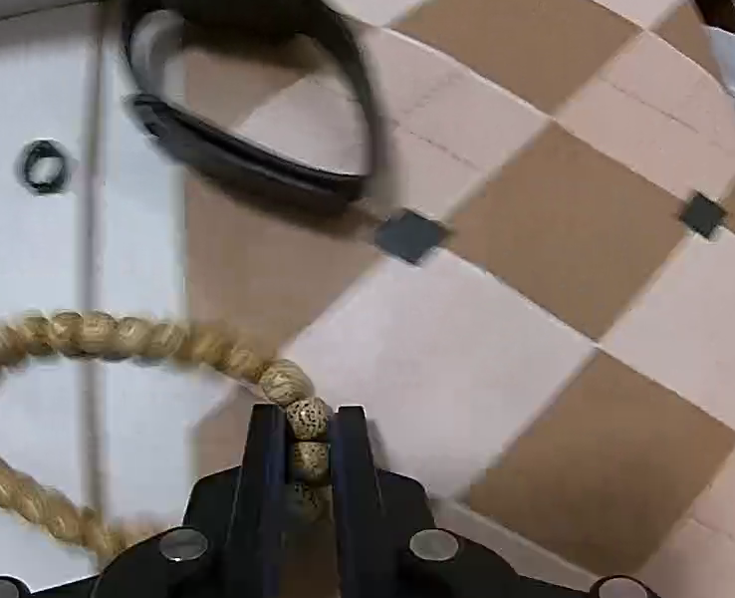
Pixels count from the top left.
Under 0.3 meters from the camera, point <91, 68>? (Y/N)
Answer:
Y.
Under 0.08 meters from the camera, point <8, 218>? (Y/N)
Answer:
N.
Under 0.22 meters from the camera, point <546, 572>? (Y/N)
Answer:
Y.
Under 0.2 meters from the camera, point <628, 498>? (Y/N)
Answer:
Y.
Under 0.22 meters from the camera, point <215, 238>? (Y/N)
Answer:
Y.
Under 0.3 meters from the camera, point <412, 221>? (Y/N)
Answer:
Y.
